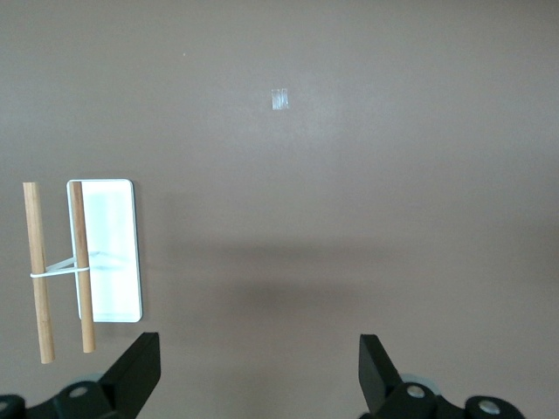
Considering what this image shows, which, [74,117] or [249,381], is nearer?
[74,117]

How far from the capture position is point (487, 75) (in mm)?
495

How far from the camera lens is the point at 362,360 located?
0.140 metres

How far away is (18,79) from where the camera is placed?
1.732 ft

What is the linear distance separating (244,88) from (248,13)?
0.108 m

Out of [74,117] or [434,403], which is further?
[74,117]

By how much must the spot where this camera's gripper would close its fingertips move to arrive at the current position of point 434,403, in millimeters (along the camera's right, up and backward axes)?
(55, 6, 65)

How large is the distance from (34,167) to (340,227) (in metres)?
0.503

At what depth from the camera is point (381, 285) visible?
54.2 centimetres

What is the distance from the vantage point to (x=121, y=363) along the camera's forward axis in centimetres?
12.1

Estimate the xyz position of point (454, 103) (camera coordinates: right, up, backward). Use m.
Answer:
(0.258, 0.164, -0.502)

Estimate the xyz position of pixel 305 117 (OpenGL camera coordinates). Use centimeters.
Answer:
(3.5, 14.6, -51.5)

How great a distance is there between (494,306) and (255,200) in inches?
16.51

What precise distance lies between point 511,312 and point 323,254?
1.036 feet

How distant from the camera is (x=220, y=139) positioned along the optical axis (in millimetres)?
525

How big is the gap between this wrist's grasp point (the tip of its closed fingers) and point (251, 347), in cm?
43.6

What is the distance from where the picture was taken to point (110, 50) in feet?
1.690

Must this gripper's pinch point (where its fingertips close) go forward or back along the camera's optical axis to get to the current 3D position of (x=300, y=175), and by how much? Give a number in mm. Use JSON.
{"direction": "forward", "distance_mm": 362}

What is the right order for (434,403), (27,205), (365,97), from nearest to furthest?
(434,403)
(27,205)
(365,97)

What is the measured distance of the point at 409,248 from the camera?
53.3 cm

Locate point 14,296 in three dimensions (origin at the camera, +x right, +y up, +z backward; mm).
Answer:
(-459, -143, -575)

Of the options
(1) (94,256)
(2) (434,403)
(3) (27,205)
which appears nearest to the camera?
(2) (434,403)

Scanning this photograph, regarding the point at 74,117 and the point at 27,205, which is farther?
the point at 74,117

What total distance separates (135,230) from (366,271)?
0.378 metres

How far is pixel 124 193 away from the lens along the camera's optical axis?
0.537 m

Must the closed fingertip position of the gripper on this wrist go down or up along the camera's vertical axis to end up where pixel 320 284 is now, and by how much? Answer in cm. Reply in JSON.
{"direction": "down", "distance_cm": 5.2}

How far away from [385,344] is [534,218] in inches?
11.96
